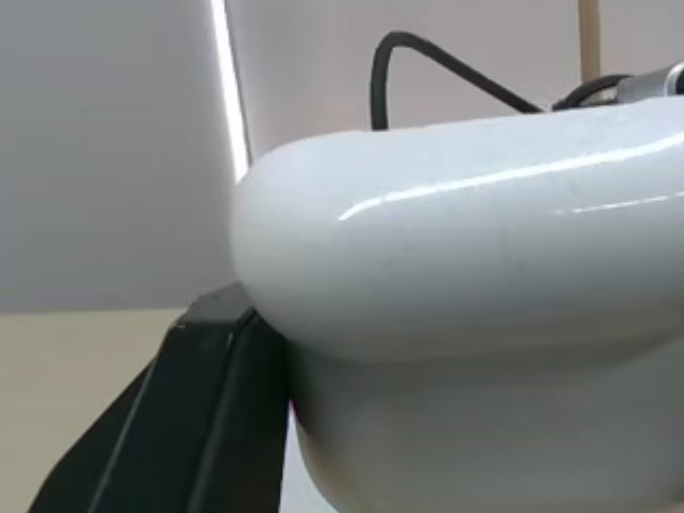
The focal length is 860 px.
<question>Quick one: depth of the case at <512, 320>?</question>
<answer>About 7.6 cm from the camera.</answer>
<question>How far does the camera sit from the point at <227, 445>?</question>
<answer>About 7.1 cm.</answer>
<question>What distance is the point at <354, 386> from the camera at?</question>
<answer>It's roughly 8.7 cm from the lens.</answer>
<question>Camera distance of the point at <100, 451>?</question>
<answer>7.0 cm.</answer>
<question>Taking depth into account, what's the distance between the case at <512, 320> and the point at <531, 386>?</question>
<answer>I'd say 1.3 cm.</answer>
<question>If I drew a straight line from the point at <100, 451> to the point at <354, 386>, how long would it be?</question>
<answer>roughly 2.7 cm</answer>
